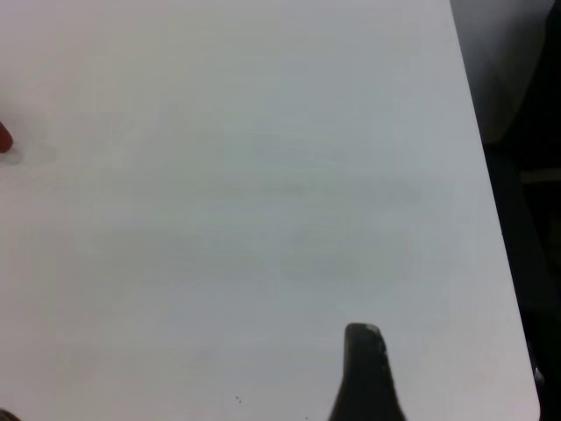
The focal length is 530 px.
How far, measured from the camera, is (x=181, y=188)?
1.802 ft

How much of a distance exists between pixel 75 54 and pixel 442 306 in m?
0.50

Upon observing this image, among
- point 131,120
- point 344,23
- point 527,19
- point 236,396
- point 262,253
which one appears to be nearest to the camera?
point 236,396

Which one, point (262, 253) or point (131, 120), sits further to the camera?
point (131, 120)

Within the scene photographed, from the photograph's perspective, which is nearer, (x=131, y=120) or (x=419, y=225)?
(x=419, y=225)

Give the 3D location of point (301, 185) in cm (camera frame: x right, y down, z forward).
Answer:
(2.6, -3.1, 55.5)

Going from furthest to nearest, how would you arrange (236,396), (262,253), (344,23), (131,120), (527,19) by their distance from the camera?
(527,19)
(344,23)
(131,120)
(262,253)
(236,396)

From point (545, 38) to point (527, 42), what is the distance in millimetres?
65

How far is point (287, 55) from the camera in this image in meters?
0.64

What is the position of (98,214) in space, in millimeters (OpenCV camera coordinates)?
(-176, -1, 532)

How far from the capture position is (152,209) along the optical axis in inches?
21.12

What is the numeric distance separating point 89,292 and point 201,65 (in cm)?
29.7

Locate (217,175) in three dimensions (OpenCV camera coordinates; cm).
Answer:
(-6.1, -4.1, 55.8)

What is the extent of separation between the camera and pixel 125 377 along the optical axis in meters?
0.46

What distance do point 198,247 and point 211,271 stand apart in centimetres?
2.9

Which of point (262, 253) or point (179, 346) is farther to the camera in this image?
point (262, 253)

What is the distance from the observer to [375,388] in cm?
9.6

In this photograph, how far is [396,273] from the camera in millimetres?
509

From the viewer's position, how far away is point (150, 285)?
1.632ft

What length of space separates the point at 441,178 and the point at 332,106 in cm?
14.5

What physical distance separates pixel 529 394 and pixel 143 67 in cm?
52.3

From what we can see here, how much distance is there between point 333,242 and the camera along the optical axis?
20.61 inches

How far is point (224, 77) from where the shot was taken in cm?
62.5
